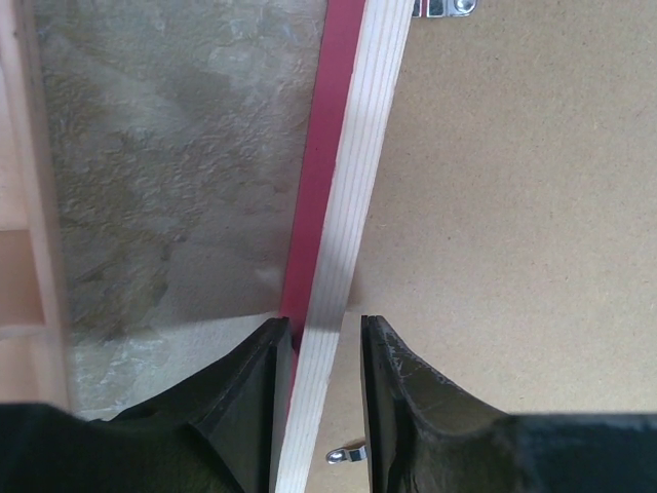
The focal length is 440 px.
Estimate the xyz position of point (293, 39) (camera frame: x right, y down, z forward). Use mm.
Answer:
(-9, -56, 119)

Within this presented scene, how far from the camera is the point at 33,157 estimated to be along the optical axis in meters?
0.098

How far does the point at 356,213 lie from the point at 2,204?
0.303ft

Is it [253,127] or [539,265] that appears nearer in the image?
[253,127]

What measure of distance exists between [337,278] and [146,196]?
0.064 metres

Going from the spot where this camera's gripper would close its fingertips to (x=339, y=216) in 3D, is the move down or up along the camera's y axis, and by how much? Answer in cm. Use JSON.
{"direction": "up", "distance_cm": 3.6}

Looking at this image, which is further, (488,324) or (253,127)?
(488,324)

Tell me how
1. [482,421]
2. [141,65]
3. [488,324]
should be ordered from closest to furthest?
[482,421]
[141,65]
[488,324]

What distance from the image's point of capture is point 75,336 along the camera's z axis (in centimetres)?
13.0

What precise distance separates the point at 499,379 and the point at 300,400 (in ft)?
0.318

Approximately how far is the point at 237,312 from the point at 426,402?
89mm

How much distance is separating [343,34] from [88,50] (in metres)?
0.062

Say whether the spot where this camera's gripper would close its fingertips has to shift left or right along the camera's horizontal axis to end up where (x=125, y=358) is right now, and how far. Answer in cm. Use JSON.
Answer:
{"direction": "left", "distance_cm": 6.3}

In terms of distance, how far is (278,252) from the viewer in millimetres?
147

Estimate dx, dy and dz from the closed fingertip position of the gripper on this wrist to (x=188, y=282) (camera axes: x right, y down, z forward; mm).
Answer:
(-43, -15, -10)

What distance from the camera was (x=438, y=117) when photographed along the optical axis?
14.7 cm

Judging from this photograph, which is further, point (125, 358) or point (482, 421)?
point (125, 358)

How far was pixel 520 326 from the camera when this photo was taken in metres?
0.190

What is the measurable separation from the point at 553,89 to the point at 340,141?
8.2cm

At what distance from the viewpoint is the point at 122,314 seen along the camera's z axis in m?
0.133

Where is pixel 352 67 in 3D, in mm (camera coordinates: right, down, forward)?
(7, -49, 121)

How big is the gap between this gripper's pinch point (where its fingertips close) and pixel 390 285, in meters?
0.034

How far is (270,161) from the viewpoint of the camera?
0.132m

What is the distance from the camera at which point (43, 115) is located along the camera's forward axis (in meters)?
0.101

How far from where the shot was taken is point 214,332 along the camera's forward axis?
0.495 feet

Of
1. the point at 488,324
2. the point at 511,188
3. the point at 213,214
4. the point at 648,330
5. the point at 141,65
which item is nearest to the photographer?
the point at 141,65

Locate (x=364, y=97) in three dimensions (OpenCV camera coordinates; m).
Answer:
(0.011, -0.043, 0.128)
